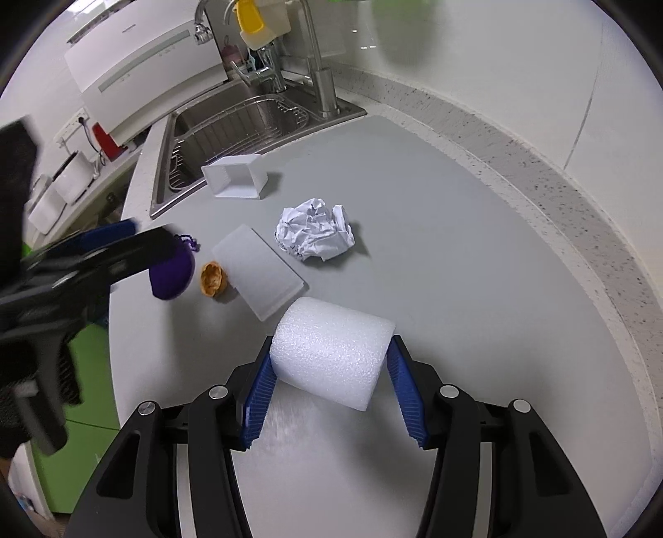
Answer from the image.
[request] Can you measure the white bin seen at (235, 176) to the white foam roll seen at (331, 352) (cm)? Tell me briefly.
[reply] Approximately 26.7 centimeters.
[request] Can you tell me whether the translucent plastic lid seen at (259, 269) or the crumpled paper ball seen at (316, 234) is closer to the camera? Tell me briefly.
[reply] Should be the crumpled paper ball.
[request] Find the true width of the crumpled paper ball seen at (316, 234). (Unit: cm) Tell me briefly.
[reply] 6.1 centimeters or so.
[request] What's the camera depth reading for the purple pouch seen at (173, 271) (cm)? Answer in a sentence.
[reply] The depth is 24.7 centimeters.
[request] Could you check which is nearer to the camera, the white bin seen at (235, 176) or the white foam roll seen at (331, 352)? Tell me briefly.
[reply] Going with the white foam roll.
